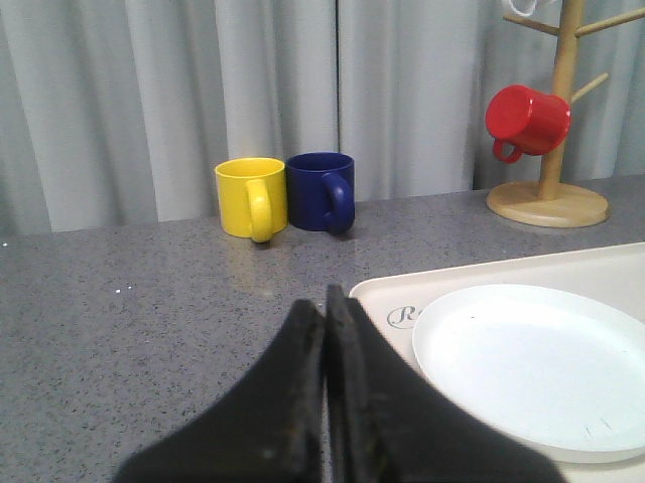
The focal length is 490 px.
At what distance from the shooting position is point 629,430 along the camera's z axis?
314 mm

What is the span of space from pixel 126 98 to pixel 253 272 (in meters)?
0.30

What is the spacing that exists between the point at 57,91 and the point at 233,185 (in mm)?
241

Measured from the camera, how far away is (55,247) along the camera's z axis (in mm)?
615

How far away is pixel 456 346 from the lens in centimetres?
39.9

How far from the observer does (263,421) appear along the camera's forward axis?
2.65 inches

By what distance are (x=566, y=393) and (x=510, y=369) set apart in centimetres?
4.0

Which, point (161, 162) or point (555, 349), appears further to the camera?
point (161, 162)

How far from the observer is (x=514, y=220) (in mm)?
633

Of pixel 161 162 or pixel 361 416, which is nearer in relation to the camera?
pixel 361 416

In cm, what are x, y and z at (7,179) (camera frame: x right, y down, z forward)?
(-41.3, -5.2, 65.2)

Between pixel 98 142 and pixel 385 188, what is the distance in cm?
39.6

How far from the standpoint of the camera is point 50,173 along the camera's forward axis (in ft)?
2.07

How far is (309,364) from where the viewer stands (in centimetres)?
8.8

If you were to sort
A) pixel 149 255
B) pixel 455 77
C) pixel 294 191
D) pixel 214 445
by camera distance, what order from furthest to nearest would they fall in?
pixel 455 77
pixel 294 191
pixel 149 255
pixel 214 445

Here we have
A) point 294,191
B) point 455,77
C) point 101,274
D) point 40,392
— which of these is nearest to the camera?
point 40,392

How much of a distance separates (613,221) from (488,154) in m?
0.19

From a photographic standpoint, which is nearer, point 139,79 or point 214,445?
point 214,445

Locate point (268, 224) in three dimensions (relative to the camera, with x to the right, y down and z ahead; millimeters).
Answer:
(-63, 7, 570)

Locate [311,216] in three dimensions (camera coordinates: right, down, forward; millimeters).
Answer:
(-15, -3, 622)

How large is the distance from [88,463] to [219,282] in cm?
22.6

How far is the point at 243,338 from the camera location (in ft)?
1.39

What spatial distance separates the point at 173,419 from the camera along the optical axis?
0.34 metres
